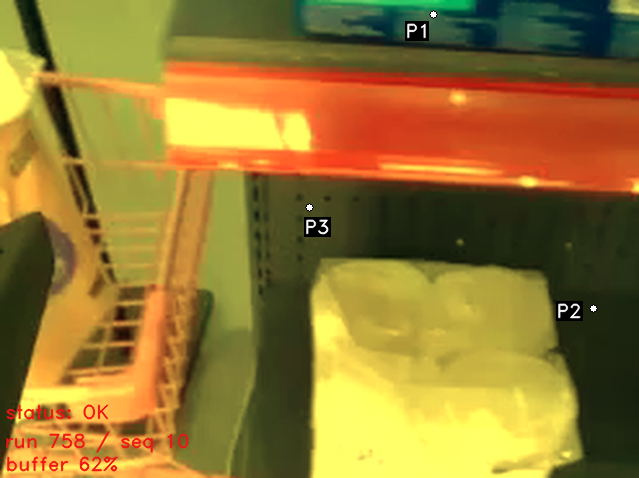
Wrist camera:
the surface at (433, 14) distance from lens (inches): 12.3
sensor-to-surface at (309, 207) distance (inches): 30.4
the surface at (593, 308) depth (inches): 31.4
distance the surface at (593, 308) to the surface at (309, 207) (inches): 11.2
